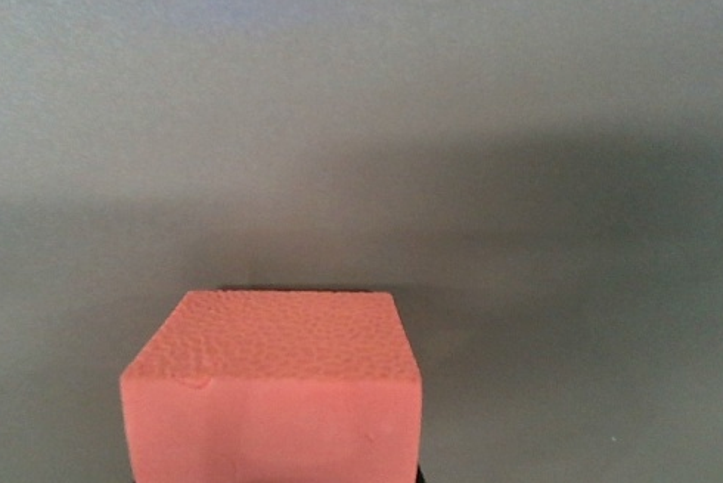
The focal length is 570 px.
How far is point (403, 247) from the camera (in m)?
0.167
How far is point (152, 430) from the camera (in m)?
0.111
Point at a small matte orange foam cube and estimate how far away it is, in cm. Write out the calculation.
Location: (273, 403)
Endpoints: (130, 457), (416, 457)
Span in pixels = 416 − 130 = 286 px
True span ≈ 5.7 cm
Distance = focal length × true span ÷ span in pixels = 570 × 5.7 ÷ 286 = 11.4 cm
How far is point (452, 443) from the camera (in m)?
0.188
